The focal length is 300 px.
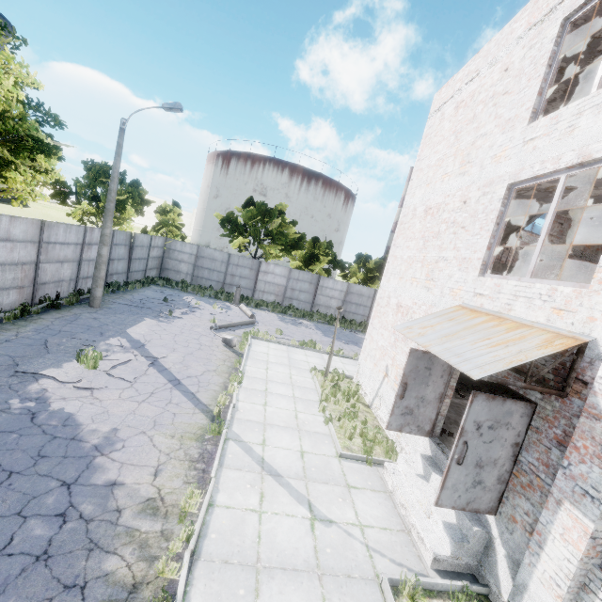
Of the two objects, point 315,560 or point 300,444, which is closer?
point 315,560

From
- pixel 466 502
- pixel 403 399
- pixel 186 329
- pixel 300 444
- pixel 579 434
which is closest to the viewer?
pixel 579 434

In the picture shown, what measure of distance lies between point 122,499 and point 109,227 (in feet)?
42.7

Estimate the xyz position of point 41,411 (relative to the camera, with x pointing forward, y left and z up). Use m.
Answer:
(6.87, 5.92, -2.52)

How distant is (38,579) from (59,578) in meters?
0.23

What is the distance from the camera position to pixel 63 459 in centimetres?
575

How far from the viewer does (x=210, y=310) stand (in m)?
20.1

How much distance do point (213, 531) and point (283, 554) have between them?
1.22 metres

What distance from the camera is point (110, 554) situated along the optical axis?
435cm

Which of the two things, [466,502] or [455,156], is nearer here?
[466,502]

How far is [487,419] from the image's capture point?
505 cm

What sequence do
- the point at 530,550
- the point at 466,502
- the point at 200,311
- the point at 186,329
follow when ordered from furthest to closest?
the point at 200,311, the point at 186,329, the point at 466,502, the point at 530,550

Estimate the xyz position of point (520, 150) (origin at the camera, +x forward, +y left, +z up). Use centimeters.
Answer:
(681, -497, 342)

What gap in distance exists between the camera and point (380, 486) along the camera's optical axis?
720 cm

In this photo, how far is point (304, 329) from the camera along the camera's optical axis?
2153 cm

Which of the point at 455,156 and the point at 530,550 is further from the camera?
the point at 455,156

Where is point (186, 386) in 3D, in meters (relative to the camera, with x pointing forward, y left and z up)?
(9.60, 3.65, -2.72)

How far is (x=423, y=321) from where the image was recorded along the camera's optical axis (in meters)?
7.15

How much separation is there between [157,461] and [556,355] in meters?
7.71

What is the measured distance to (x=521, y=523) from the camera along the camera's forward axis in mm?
4887

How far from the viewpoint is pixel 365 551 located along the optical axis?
5410 millimetres

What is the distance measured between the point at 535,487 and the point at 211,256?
26832mm

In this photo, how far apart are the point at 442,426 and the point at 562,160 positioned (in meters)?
6.88
